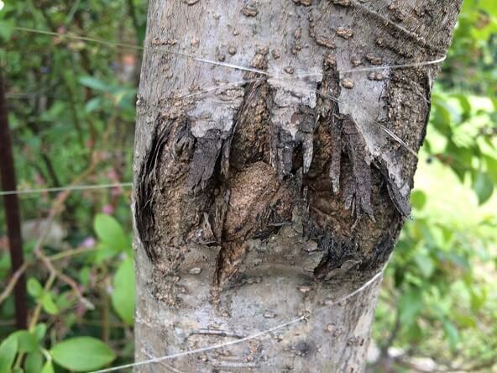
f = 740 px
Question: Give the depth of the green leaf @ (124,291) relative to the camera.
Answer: 47.9 cm

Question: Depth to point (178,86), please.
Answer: 33.8 cm

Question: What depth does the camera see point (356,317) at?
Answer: 38.5 cm

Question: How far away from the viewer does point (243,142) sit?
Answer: 33.2 cm

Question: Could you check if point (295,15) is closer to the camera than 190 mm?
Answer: no

